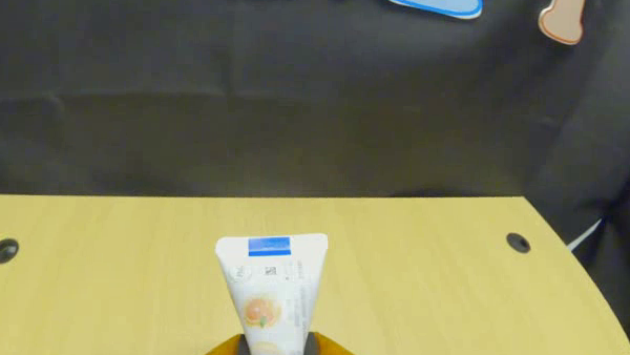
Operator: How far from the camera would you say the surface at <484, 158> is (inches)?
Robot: 26.3in or so.
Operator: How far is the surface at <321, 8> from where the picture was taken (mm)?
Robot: Maybe 473mm.
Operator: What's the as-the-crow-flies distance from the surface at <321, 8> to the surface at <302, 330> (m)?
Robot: My estimate is 0.516m.
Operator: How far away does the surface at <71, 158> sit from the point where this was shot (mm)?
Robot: Maybe 542mm.
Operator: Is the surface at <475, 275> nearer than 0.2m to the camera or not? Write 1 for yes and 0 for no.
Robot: 0
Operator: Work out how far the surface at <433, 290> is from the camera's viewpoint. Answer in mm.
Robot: It's about 474mm away.
